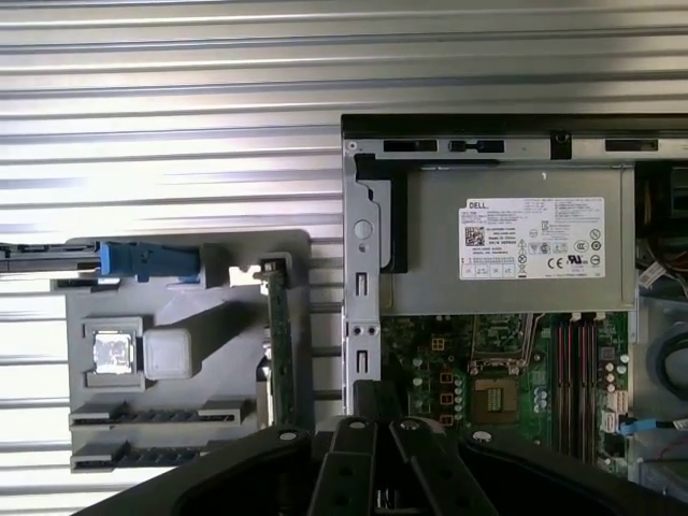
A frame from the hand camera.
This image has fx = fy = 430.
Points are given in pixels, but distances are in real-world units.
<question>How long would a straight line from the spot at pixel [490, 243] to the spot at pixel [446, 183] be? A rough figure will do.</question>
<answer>0.04 m</answer>
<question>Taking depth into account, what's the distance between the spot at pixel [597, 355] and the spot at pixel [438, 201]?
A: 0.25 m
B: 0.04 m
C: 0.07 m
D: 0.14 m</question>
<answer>A</answer>
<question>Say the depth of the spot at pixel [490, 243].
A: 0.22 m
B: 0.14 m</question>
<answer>A</answer>
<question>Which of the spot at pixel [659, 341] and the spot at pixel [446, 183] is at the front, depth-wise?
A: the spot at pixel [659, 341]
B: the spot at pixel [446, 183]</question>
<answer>B</answer>
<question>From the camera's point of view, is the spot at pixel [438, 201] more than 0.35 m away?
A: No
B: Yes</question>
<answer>A</answer>
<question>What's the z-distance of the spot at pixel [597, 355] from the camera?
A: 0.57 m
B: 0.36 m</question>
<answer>B</answer>
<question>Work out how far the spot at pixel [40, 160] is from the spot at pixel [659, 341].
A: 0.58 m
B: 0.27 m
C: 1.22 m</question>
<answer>A</answer>
